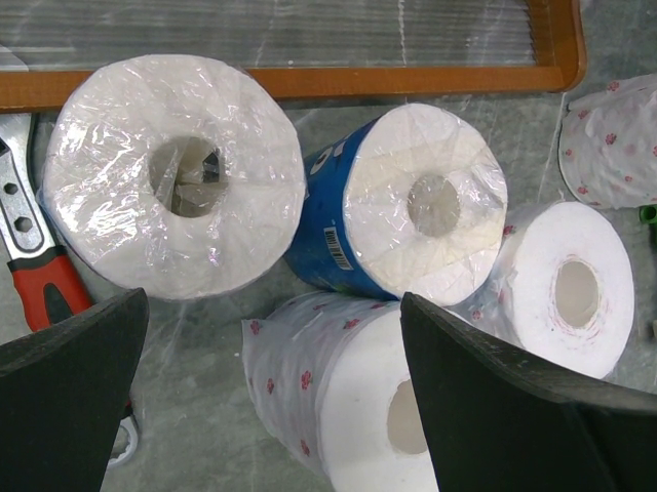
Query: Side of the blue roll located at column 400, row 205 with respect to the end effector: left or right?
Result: right
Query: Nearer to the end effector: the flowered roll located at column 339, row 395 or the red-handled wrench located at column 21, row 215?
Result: the flowered roll
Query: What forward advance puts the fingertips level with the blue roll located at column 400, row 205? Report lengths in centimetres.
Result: 8.3 cm
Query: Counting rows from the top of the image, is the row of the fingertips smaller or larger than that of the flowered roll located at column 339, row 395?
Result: smaller
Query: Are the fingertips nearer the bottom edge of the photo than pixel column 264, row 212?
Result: yes
